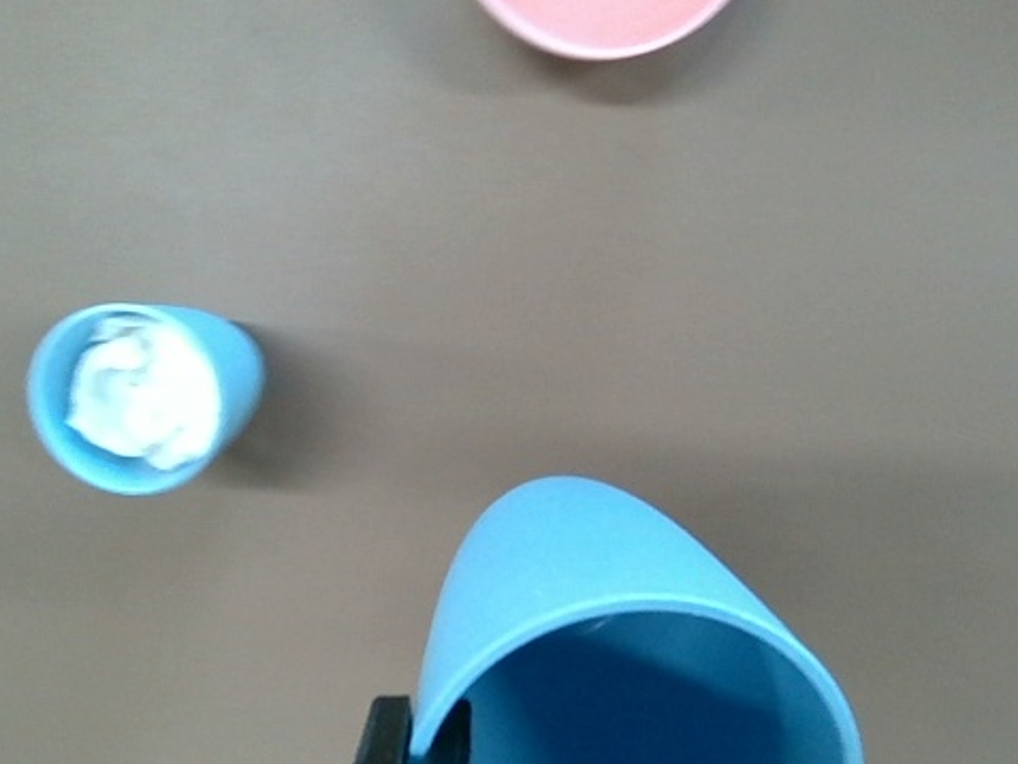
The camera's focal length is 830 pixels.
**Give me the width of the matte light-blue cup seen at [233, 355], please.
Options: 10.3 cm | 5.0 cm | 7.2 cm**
10.3 cm

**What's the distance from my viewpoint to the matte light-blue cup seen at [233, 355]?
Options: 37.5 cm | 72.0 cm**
37.5 cm

